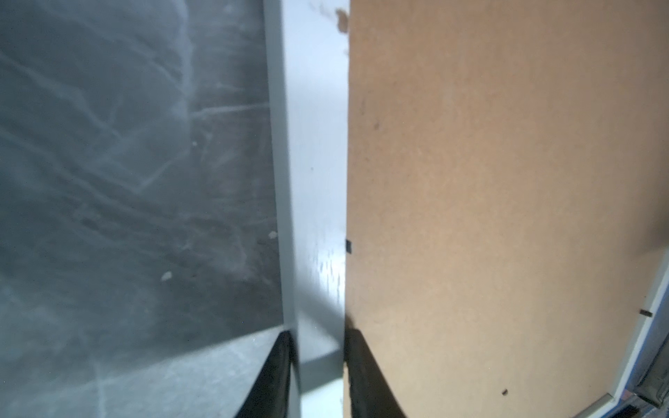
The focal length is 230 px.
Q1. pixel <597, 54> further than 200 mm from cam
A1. nope

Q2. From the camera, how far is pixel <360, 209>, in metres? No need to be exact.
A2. 0.09 m

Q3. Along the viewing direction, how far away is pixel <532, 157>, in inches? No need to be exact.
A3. 4 in

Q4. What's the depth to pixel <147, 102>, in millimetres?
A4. 69 mm

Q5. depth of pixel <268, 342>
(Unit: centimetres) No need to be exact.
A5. 10 cm

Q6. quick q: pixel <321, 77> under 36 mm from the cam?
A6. nope

